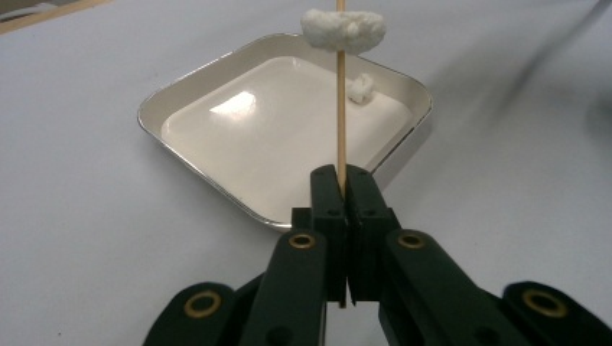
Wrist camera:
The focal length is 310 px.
the surface at (388, 215) range from camera (centimeters): 7.9
more distant: the surface at (432, 51) or the surface at (124, 268): surface at (432, 51)
foreground pick, the surface at (387, 80) vs the surface at (254, 16): surface at (387, 80)
measured depth of the surface at (312, 88) (centimeters): 24.0
distance from the surface at (224, 267) to the surface at (432, 51) (centimeters): 25.5
distance camera to the surface at (224, 267) (centimeters): 14.8
range the surface at (124, 268) to the surface at (387, 80) (centimeters): 20.1
distance from the surface at (388, 215) to the surface at (254, 16) (centimeters): 31.6
